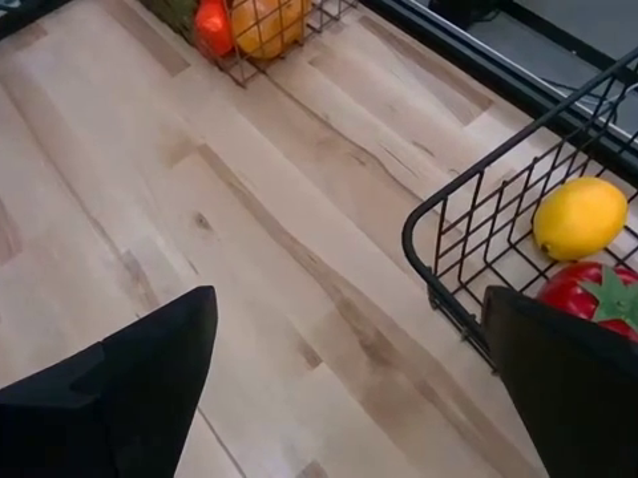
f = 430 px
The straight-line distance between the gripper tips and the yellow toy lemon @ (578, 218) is 0.238 m.
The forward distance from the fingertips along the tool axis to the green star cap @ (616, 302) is 0.115 m.
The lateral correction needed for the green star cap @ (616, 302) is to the right.
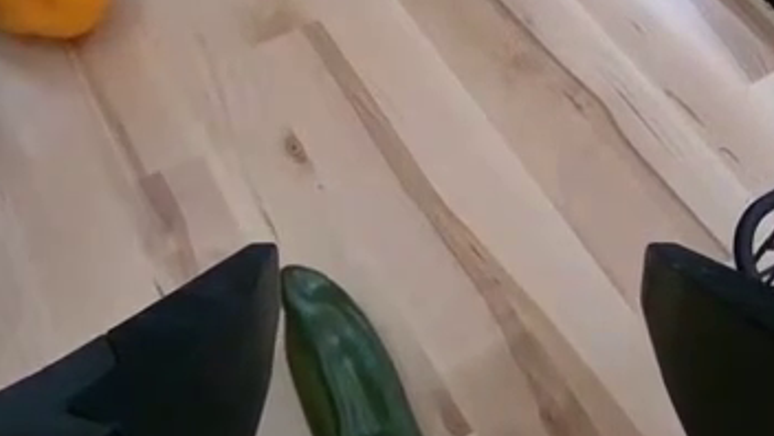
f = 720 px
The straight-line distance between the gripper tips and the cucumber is 0.166 m.
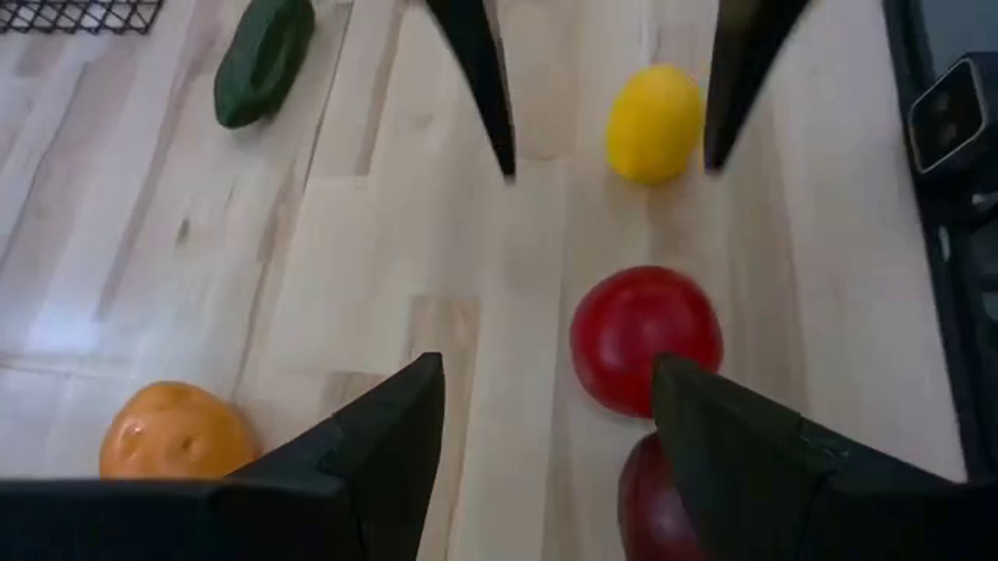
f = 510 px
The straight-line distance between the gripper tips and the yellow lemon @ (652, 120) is 0.194 m.
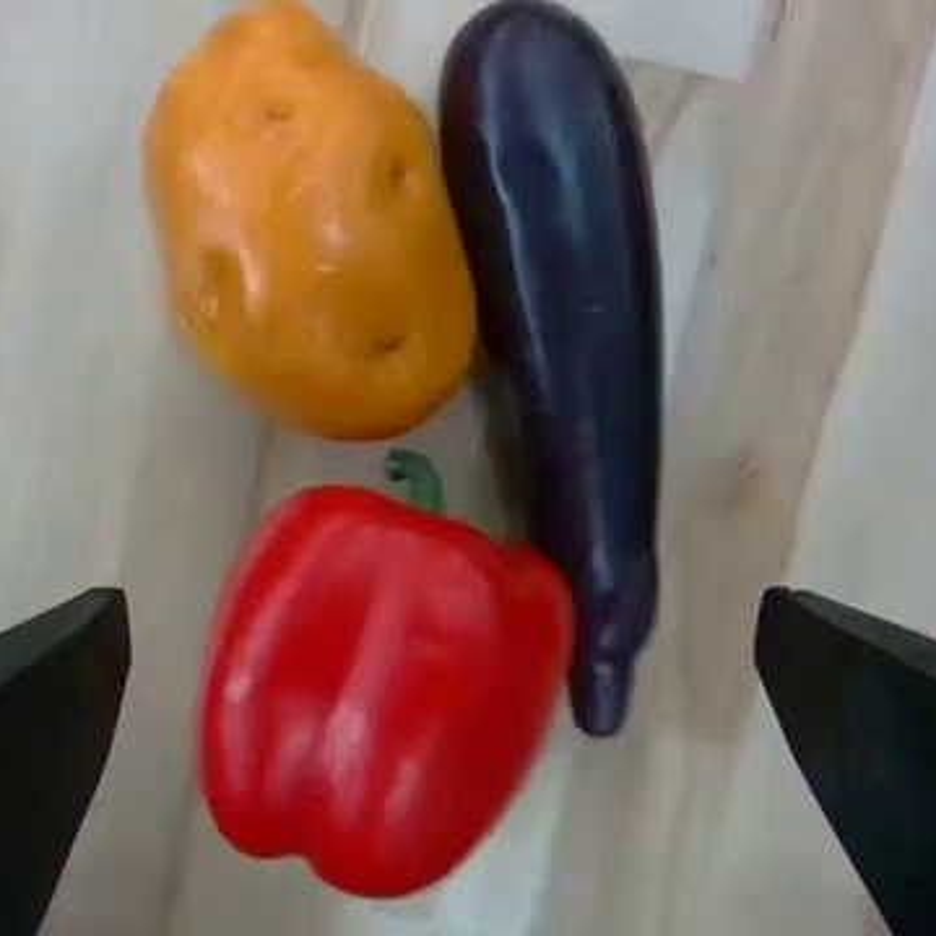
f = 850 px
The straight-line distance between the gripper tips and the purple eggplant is 0.092 m.
